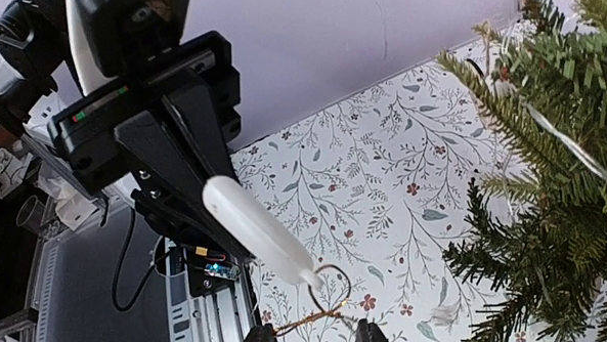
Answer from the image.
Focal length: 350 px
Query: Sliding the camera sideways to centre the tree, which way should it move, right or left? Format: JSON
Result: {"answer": "right"}
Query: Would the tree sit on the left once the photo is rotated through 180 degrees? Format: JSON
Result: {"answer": "yes"}
